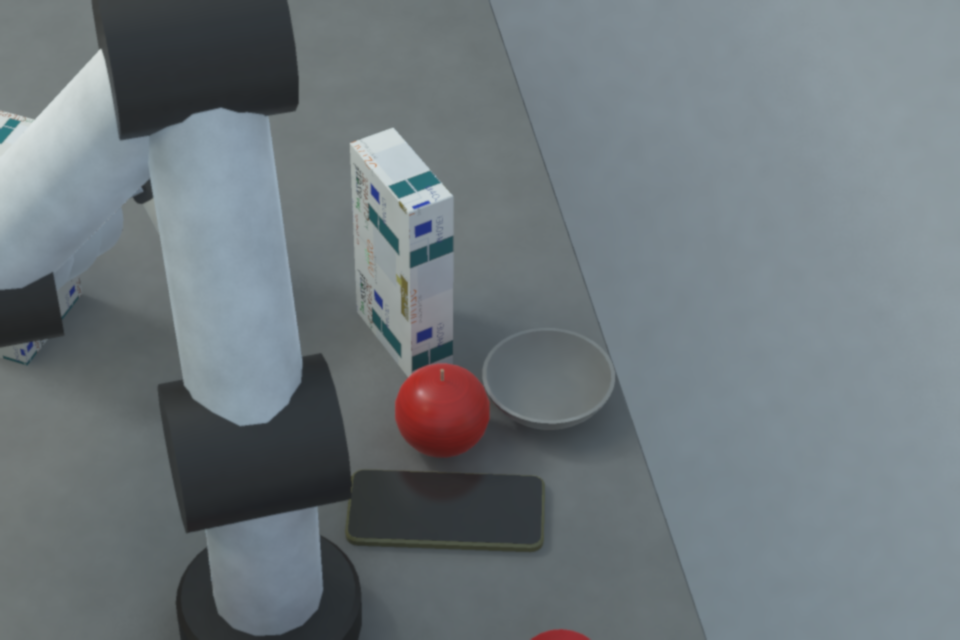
1. Range to the phone at (446,510)?
About 1.55 meters
2. So how far away from us is the box at (402,251) in this picture?
About 1.57 meters
3. How far into the scene is the bowl at (548,378), counting from the camera?
About 1.66 meters
4. How far does the spot at (250,396) lie from the point of view of this shot?
About 1.30 meters
5. Give the depth of the spot at (49,222) relative to the camera.
About 1.30 meters
